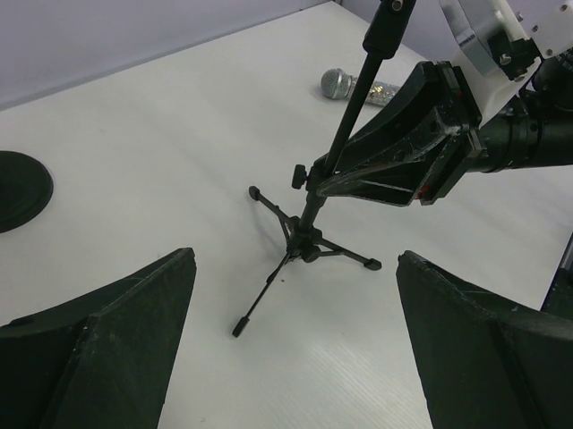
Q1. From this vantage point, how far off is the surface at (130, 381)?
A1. ~9.4 centimeters

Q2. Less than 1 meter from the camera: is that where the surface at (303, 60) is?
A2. yes

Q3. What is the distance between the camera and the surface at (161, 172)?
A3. ~46.6 centimeters

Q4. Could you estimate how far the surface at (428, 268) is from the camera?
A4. ~11.6 centimeters

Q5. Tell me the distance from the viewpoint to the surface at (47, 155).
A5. ~44.6 centimeters

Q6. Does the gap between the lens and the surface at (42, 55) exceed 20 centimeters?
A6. yes

